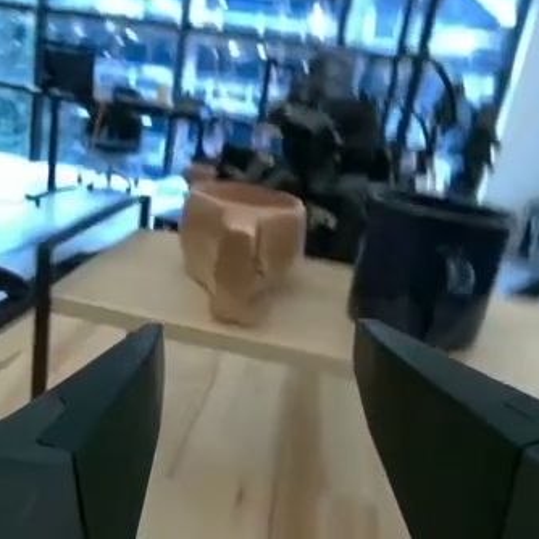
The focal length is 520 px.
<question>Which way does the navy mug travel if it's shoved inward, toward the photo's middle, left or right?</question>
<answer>Left.</answer>
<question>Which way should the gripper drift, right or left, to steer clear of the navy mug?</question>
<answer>Left.</answer>
